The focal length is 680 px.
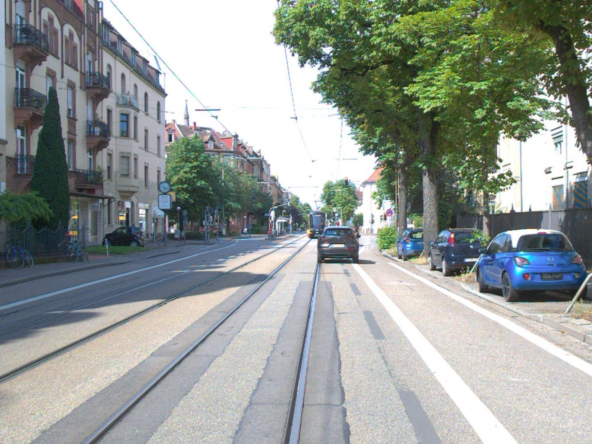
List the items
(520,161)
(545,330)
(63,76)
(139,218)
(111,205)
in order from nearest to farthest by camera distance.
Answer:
(545,330) → (63,76) → (520,161) → (111,205) → (139,218)

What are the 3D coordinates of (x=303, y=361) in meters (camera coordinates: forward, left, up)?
(7.77, -0.09, -1.53)

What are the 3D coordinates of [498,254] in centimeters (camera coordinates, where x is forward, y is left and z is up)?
(1517, -463, -70)

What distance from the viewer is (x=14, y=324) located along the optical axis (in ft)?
36.9

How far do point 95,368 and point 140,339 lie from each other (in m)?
1.95

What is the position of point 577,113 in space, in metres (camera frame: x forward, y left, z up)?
(10.84, -4.62, 1.70)

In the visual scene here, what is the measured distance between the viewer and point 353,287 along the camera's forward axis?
17260 millimetres

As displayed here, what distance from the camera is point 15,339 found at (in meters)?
9.48

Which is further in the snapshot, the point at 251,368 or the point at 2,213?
the point at 2,213

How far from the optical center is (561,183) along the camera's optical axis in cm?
4067

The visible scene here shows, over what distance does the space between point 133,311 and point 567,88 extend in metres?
8.47

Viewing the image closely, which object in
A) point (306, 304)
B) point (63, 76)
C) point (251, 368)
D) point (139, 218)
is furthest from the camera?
point (139, 218)

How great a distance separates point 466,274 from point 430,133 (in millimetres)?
11670

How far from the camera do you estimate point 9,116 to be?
3835cm

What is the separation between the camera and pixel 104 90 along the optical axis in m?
54.6

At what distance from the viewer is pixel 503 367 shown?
745cm

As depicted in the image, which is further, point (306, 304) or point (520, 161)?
point (520, 161)

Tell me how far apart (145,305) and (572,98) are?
28.4ft

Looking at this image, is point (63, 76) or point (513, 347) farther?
point (63, 76)

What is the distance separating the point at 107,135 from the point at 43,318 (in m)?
42.0

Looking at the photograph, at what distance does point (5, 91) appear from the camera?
3735 cm

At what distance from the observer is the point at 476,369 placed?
7209mm

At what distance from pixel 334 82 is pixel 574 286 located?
1936cm
